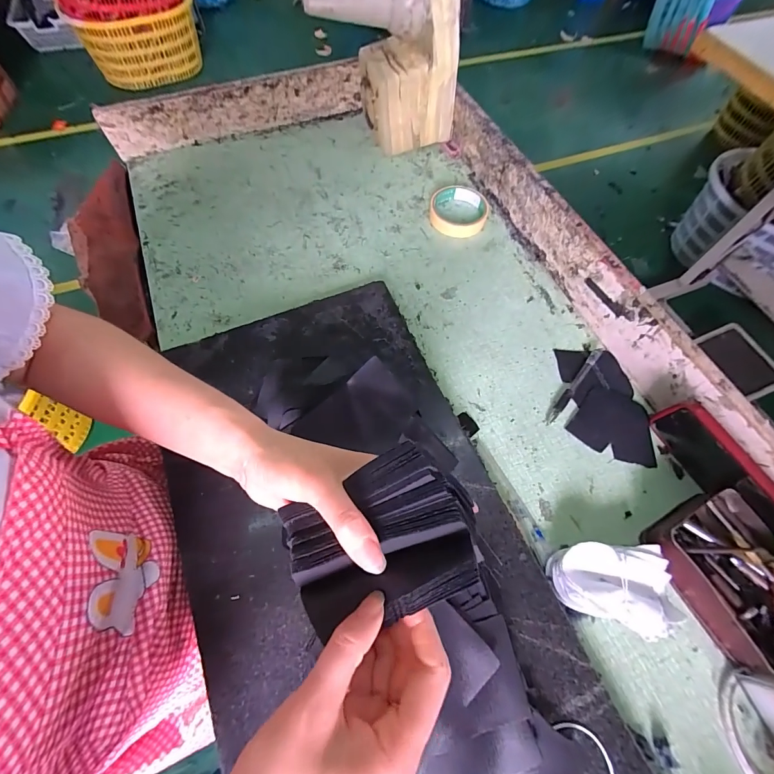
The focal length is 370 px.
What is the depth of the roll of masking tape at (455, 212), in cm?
55.4
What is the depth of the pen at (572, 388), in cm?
43.5
